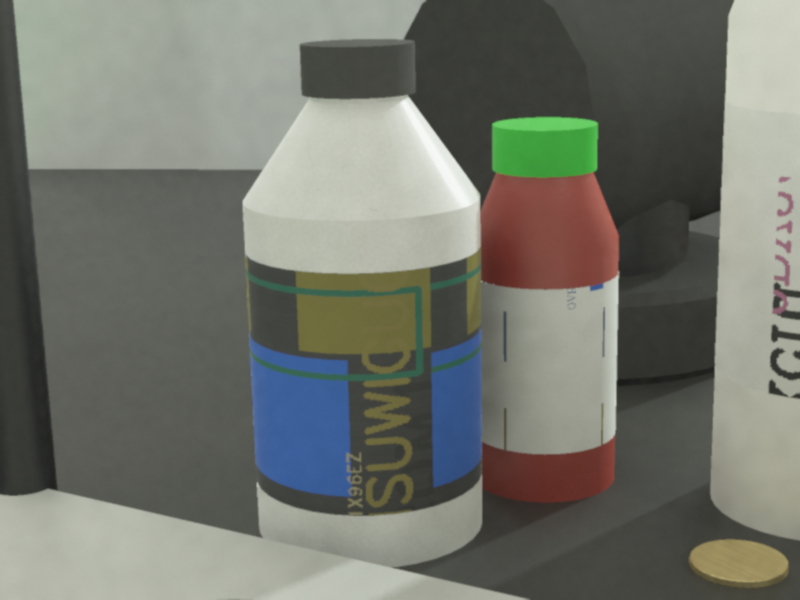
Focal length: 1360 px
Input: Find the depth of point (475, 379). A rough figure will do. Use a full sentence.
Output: Point (475, 379) appears at a camera distance of 0.36 meters.
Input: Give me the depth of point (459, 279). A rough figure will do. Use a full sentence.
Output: The range from the camera to point (459, 279) is 0.35 meters.
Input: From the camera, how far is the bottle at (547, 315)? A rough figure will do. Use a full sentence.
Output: The distance between the camera and the bottle at (547, 315) comes out to 0.38 meters.
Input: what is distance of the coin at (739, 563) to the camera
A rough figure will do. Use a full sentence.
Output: From the viewpoint of this photo, the coin at (739, 563) is 0.35 meters away.
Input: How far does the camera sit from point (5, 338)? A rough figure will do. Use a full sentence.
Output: Measured from the camera, point (5, 338) is 0.37 meters away.
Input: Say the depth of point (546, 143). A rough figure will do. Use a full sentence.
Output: From the lens, point (546, 143) is about 0.38 meters away.
